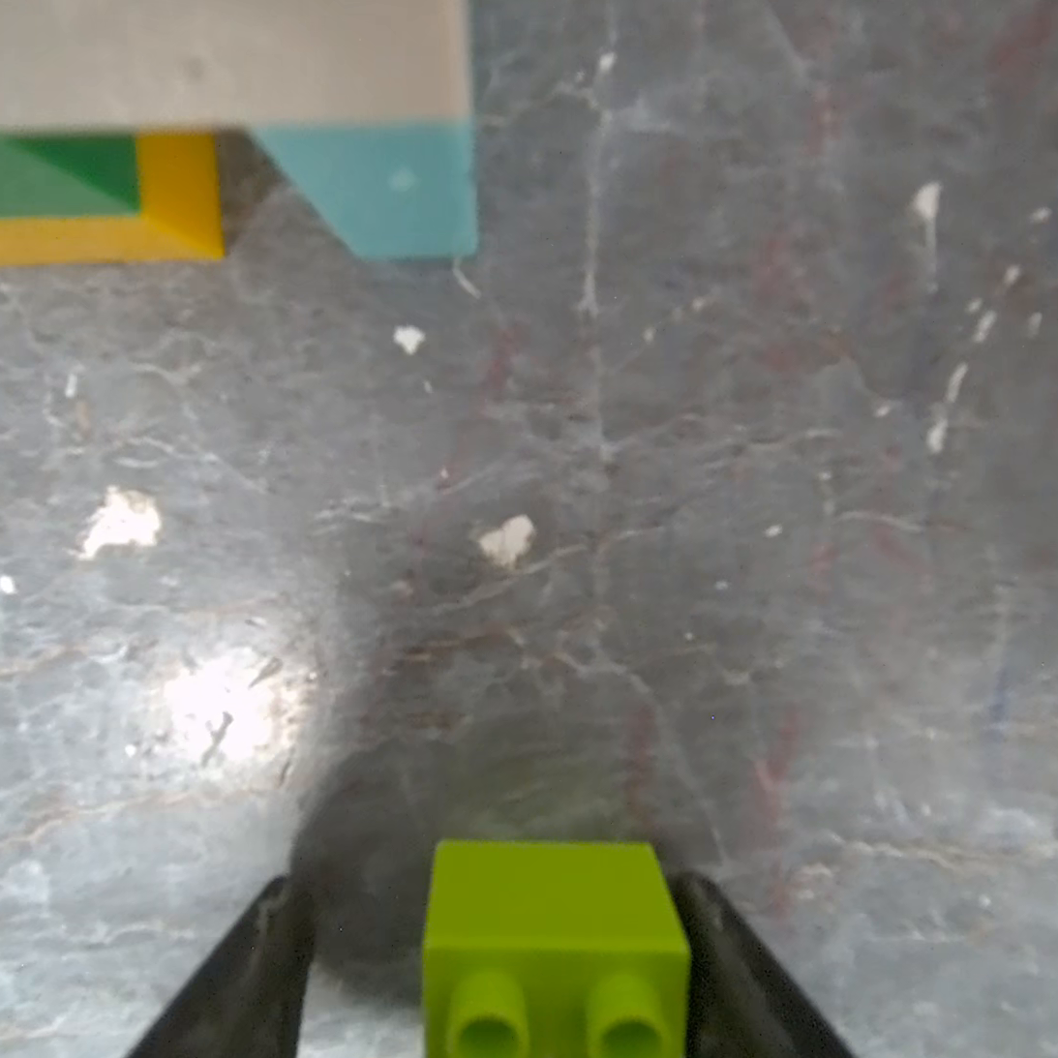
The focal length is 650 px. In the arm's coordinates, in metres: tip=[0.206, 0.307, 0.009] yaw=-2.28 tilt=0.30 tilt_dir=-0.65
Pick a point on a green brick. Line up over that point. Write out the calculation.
Green brick: pixel (553, 952)
Spot straight below the gripper: (500, 906)
Gap right in the image ≈ 0.006 m
Gap up in the image ≈ 0.008 m, after correcting for the viewing angle (in raw pixels, the point is below the landing spot)
Image right, in the arm's axes = (cos(yaw), sin(yaw)) = (cos(-2.28), sin(-2.28)) = (-0.651, -0.759)
Image up, in the arm's axes = (-sin(yaw), cos(yaw)) = (0.759, -0.651)
Move = gap right * image right + gap up * image up = 0.006 * (-0.651, -0.759) + 0.008 * (0.759, -0.651) = (0.002, -0.010) m
New position = tip + move = (0.206, 0.307) + (0.002, -0.010) = (0.208, 0.297) m
Length of the move = sqrt(0.002^2 + (-0.010)^2) = 0.010 m
Lined up to begin with (within 0.02 m)? 0.010 < 0.02, so yes
